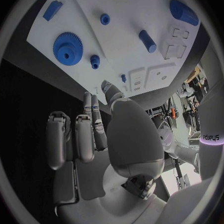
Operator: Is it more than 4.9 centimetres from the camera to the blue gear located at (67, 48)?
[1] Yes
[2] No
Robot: [1] Yes
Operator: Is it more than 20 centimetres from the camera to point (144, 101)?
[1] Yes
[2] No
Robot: [1] Yes
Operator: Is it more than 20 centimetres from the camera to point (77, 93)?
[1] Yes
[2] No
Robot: [1] Yes
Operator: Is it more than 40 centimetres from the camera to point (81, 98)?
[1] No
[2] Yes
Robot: [1] No
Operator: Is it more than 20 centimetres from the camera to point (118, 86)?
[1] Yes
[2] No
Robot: [1] Yes
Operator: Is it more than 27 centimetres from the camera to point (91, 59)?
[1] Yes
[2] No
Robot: [2] No
